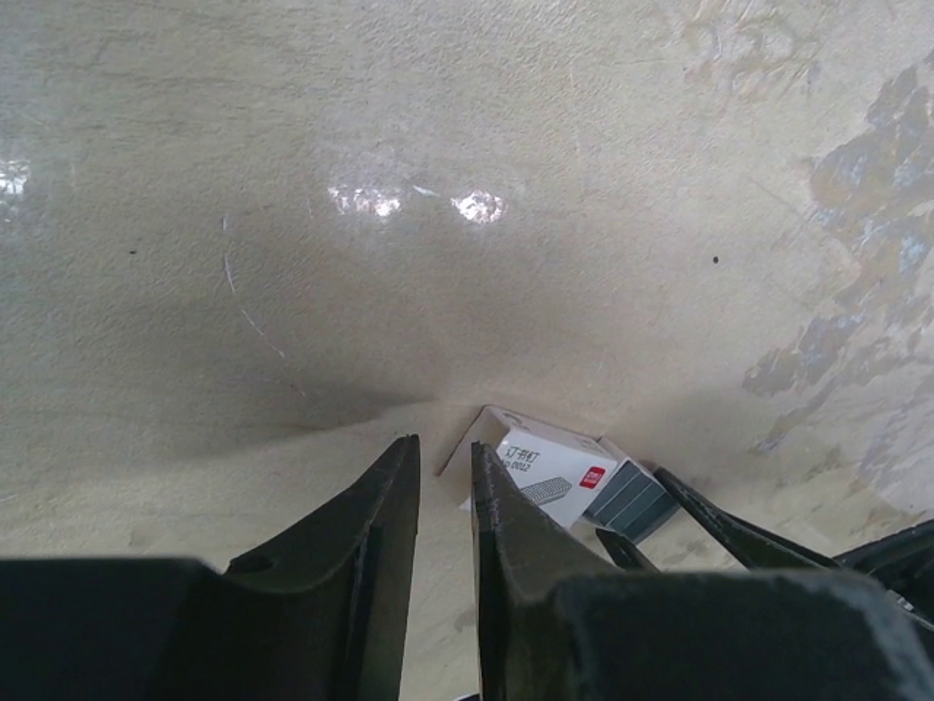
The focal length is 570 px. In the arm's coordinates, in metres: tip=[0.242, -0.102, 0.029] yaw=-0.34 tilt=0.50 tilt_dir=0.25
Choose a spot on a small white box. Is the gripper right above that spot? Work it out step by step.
Small white box: at (559, 468)
Where the gripper would land: (418, 405)
Offset right in the image ≈ 0.041 m
Offset up in the image ≈ -0.028 m
Image right, in the arm's axes = (cos(yaw), sin(yaw)) = (cos(-0.34), sin(-0.34)) = (0.943, -0.333)
Image up, in the arm's axes = (-sin(yaw), cos(yaw)) = (0.333, 0.943)
Move = offset right × image right + offset up × image up = 0.041 × (0.943, -0.333) + (-0.028) × (0.333, 0.943) = (0.029, -0.040) m
Target = tip + move = (0.242, -0.102) + (0.029, -0.040) = (0.271, -0.142) m
Length of the move = √(0.029² + (-0.040)²) = 0.049 m
Lined up (within 0.02 m)? 0.049 ≥ 0.02, so no
